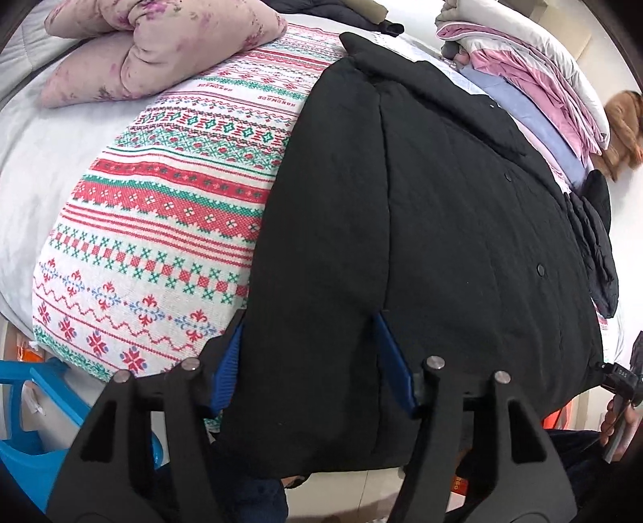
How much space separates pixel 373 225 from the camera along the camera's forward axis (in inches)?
5.99

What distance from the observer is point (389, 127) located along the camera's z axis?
0.208 meters

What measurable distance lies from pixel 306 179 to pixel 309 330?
3.64 inches

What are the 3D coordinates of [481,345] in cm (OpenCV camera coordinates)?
(12.8, 6.8, 14.4)

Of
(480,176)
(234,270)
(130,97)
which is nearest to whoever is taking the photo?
(234,270)

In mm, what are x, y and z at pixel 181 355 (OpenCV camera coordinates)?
(-67, 52, 107)

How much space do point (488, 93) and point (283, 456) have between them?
1.001m

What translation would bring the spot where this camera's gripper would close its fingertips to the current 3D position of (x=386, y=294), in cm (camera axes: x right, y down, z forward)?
(4.5, -1.1, 1.1)

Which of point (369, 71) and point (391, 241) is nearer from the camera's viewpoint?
point (391, 241)

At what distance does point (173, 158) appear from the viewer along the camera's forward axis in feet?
0.496

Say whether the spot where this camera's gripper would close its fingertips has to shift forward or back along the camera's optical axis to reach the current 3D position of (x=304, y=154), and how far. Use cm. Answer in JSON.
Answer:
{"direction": "forward", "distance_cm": 3.2}

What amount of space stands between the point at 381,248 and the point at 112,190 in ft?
0.617

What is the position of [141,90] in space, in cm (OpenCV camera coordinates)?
(-16.7, -16.1, 15.9)

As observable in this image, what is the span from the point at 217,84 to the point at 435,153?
24.5cm

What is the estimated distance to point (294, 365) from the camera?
10.9 cm

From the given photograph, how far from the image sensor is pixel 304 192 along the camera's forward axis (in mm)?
149

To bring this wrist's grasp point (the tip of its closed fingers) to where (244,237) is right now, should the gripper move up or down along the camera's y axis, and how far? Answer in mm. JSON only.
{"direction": "up", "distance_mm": 44}

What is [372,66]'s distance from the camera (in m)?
0.249

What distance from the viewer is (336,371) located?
0.369 ft

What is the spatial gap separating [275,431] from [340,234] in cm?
11.3

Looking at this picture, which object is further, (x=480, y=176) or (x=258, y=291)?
(x=480, y=176)

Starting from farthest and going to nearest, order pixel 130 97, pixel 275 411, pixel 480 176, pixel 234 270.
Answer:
pixel 480 176 → pixel 130 97 → pixel 234 270 → pixel 275 411

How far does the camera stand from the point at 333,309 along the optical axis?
0.124 meters

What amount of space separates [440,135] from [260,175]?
22.3 centimetres

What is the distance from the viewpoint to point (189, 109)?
0.180 metres

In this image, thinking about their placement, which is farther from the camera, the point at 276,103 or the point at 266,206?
the point at 276,103

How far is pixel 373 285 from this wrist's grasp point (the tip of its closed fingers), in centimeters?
4.0
